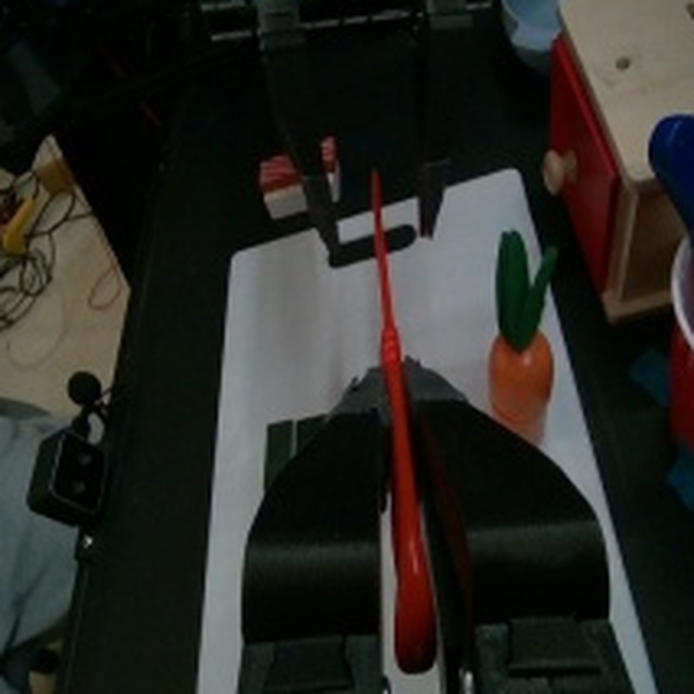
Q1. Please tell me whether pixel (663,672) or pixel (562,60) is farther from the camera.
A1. pixel (562,60)

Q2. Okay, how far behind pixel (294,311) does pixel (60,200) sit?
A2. around 1486 mm

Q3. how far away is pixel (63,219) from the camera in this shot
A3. around 1871 mm

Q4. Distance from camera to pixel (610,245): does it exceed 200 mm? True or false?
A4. true

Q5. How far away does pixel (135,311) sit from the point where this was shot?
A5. around 506 mm

